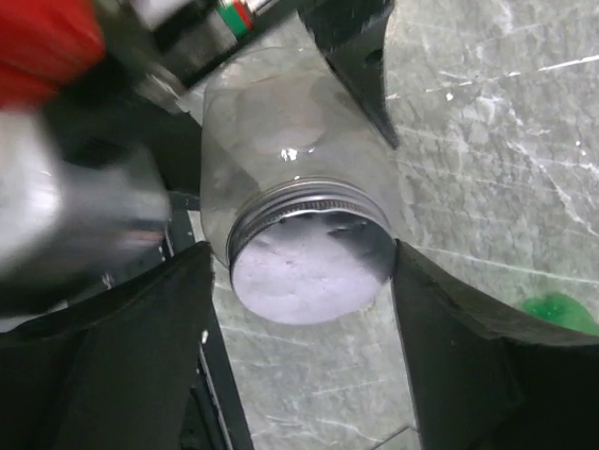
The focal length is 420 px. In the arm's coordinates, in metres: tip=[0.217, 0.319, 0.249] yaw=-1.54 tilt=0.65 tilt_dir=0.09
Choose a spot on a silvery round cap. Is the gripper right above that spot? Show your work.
Silvery round cap: pixel (311, 249)
Where the gripper would land: (300, 251)
Gap right in the image ≈ 0.006 m
Gap up in the image ≈ 0.009 m
Image right, in the arm's axes = (cos(yaw), sin(yaw)) = (cos(-1.54), sin(-1.54)) = (0.031, -1.000)
Image up, in the arm's axes = (-sin(yaw), cos(yaw)) = (1.000, 0.031)
Move = gap right * image right + gap up * image up = 0.006 * (0.031, -1.000) + 0.009 * (1.000, 0.031) = (0.009, -0.006) m
New position = tip + move = (0.217, 0.319) + (0.009, -0.006) = (0.226, 0.313) m
Length of the move = sqrt(0.009^2 + (-0.006)^2) = 0.011 m
Lined up (within 0.02 m)? 0.011 < 0.02, so yes
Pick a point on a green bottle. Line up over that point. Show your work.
Green bottle: pixel (560, 310)
Where the gripper would land: (300, 251)
Gap right in the image ≈ 0.215 m
Gap up in the image ≈ -0.133 m
Image right, in the arm's axes = (cos(yaw), sin(yaw)) = (cos(-1.54), sin(-1.54)) = (0.031, -1.000)
Image up, in the arm's axes = (-sin(yaw), cos(yaw)) = (1.000, 0.031)
Move = gap right * image right + gap up * image up = 0.215 * (0.031, -1.000) + (-0.133) * (1.000, 0.031) = (-0.126, -0.219) m
New position = tip + move = (0.217, 0.319) + (-0.126, -0.219) = (0.091, 0.100) m
Length of the move = sqrt((-0.126)^2 + (-0.219)^2) = 0.253 m
Lined up before the move (within 0.02 m)? 0.253 >= 0.02, so no
